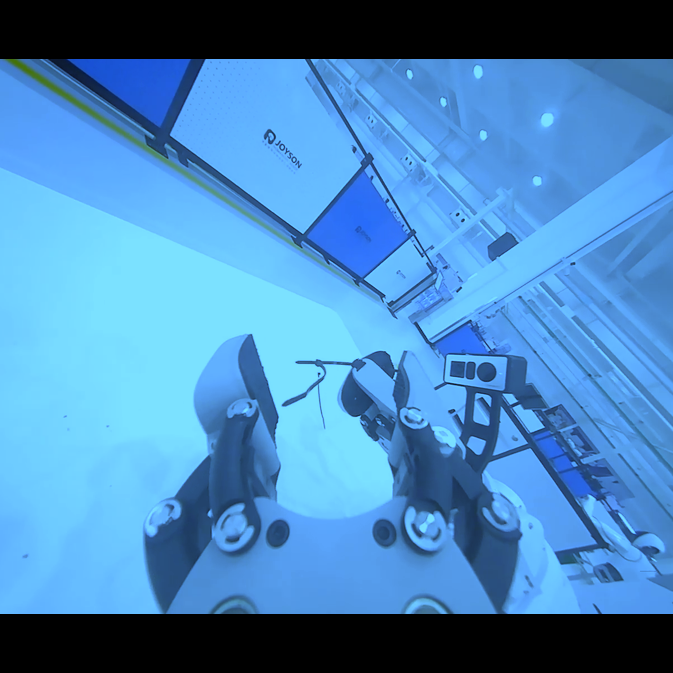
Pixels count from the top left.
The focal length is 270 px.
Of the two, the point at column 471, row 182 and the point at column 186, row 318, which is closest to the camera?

point at column 186, row 318

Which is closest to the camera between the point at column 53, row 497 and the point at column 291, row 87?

point at column 53, row 497

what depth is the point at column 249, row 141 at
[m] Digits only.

1.61

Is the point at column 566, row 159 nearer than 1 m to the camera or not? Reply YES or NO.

NO

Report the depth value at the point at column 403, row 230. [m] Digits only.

2.55

